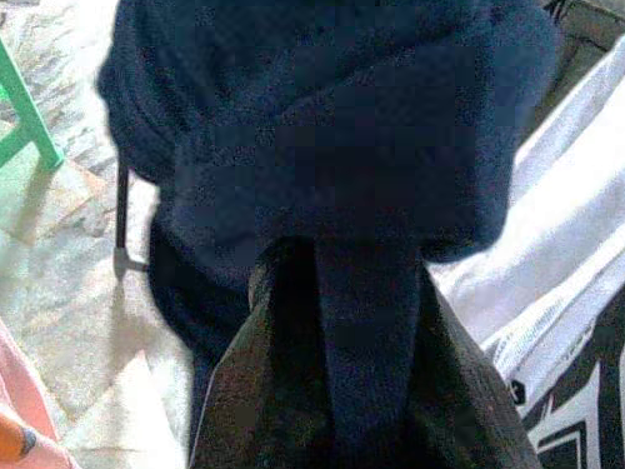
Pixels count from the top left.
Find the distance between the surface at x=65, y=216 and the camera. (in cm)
97.6
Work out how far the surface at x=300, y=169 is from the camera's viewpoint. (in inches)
2.5
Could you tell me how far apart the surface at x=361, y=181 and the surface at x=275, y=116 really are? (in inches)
0.6
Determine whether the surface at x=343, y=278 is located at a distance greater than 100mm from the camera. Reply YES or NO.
NO.
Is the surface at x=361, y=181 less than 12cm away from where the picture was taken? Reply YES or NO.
YES.
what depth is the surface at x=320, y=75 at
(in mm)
65
